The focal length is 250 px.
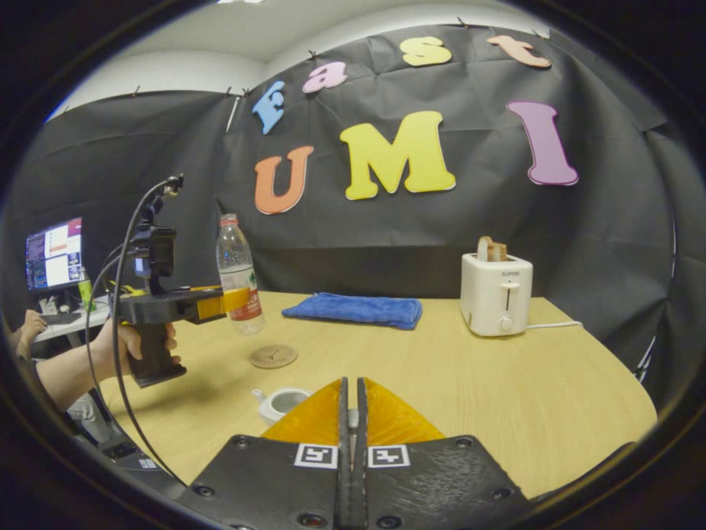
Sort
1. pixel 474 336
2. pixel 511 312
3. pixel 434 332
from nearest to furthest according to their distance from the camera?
pixel 511 312 → pixel 474 336 → pixel 434 332

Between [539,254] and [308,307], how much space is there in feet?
2.140

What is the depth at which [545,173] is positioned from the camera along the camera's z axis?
1.380 ft

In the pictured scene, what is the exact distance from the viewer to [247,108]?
3.358 feet

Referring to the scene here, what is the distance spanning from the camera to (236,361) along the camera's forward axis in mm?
383

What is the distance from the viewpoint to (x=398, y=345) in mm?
432

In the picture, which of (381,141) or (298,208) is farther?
(298,208)

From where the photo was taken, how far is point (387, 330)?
50.6 centimetres

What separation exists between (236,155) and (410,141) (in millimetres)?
922

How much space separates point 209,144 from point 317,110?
723mm

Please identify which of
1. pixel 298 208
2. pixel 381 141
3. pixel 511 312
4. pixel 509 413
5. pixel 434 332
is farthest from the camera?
pixel 298 208

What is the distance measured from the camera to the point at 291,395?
0.212 meters

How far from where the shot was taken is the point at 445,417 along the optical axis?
21.6 cm

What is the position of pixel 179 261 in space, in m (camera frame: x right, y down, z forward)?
(-0.866, -0.030, 0.979)

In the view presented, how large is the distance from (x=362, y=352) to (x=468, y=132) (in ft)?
2.267

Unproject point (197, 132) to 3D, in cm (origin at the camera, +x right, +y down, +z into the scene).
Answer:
(-91.0, -89.0, 98.1)

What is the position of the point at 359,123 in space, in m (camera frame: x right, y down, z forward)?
(0.018, -0.564, 0.713)

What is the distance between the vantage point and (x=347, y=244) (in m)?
0.775

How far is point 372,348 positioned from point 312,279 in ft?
1.564

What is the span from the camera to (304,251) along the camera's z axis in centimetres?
85.1

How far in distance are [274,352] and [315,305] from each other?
0.240m

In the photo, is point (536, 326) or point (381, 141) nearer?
point (536, 326)
